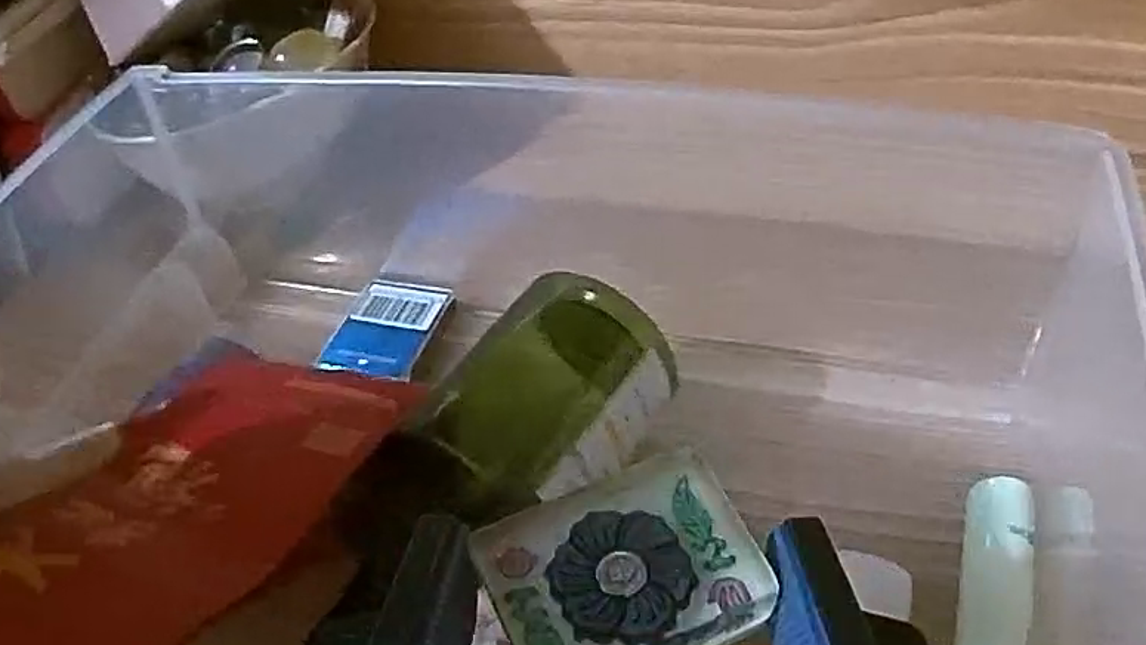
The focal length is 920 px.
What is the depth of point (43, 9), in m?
0.25
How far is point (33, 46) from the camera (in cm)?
25.7
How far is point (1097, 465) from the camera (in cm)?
14.5
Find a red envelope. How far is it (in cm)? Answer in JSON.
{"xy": [74, 591], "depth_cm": 11.9}
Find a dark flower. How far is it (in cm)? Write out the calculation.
Pixel: (624, 577)
Edge pixels: (581, 636), (661, 519)
Size in pixels = √((661 - 581)² + (636 - 519)²) = 142 px
Actual size ≈ 1.9 cm
Depth = focal length · actual size / size in pixels = 920 · 1.9 / 142 = 12.3 cm
